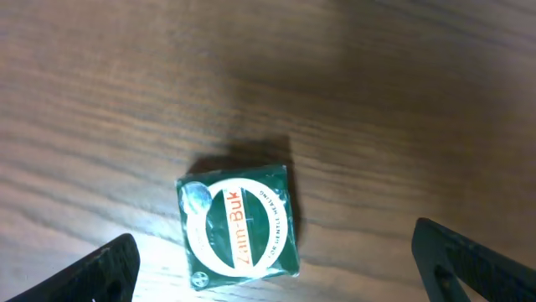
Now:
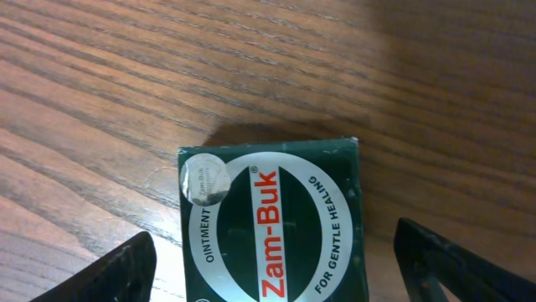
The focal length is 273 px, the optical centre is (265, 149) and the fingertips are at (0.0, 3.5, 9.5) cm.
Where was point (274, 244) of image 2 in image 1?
[241, 233]
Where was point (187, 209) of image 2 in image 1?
[184, 217]
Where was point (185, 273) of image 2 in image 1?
[187, 258]
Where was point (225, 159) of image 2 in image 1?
[207, 184]
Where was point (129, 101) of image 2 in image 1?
[131, 146]
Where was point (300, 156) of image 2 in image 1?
[252, 179]
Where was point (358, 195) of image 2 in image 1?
[287, 199]
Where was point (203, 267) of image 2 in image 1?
[199, 253]
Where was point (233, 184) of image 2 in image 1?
[213, 200]
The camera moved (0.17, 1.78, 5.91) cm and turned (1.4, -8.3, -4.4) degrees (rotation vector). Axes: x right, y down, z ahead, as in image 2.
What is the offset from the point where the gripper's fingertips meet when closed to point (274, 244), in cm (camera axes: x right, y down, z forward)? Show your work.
Same point in image 1: (241, 233)
Lens distortion: small
Corrected for the turn = (241, 233) rotated by (-1.4, 8.3, 4.4) degrees = (274, 239)
Shift in y = 239 - 244 = -5 px, too small to triangulate
Estimated depth ≈ 9.0 cm
Right of the camera = (x - centre x) · depth / focal length = (274 - 265) · 9.0 / 273 = 0.3 cm
Down from the camera = (y - centre y) · depth / focal length = (244 - 149) · 9.0 / 273 = 3.1 cm
From the fingertips = (right, down, depth) - fingertips = (0.3, 3.1, 9.0) - (0.0, 3.5, 9.5) = (0.3, -0.4, -0.5) cm
Between the fingers? yes
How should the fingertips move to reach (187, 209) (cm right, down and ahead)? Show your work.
Same point in image 1: (184, 217)
Lens distortion: small
Corrected for the turn = (184, 217) rotated by (-1.4, 8.3, 4.4) degrees = (220, 217)
Shift in x = 220 - 187 = 33 px
Pixels from centre = 220 - 265 = -45 px
Depth = (focal length · move right - pixels from centre · move ahead) / shift = (273 · 0.17 - (-45) · 5.91) / 33 = (46.41 - (-265.95)) / 33 = 312.36 / 33 = 9.5 cm
Right of the camera = (x - centre x) · depth / focal length = (187 - 265) · 9.5 / 273 = -2.7 cm
Down from the camera = (y - centre y) · depth / focal length = (209 - 149) · 9.5 / 273 = 2.1 cm
From the fingertips = (right, down, depth) - fingertips = (-2.7, 2.1, 9.5) - (0.0, 3.5, 9.5) = (-2.7, -1.4, 0.0) cm
Between the fingers? maybe
